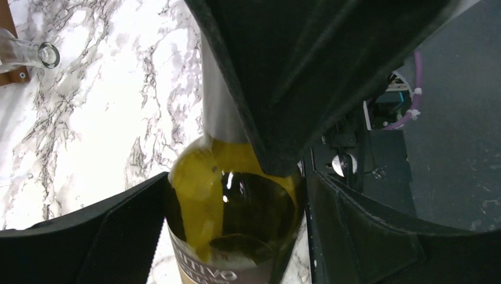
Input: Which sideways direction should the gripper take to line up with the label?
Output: Left
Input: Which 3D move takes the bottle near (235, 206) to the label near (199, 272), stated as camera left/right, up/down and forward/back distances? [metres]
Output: Left by 0.019 m / down by 0.036 m / forward by 0.015 m
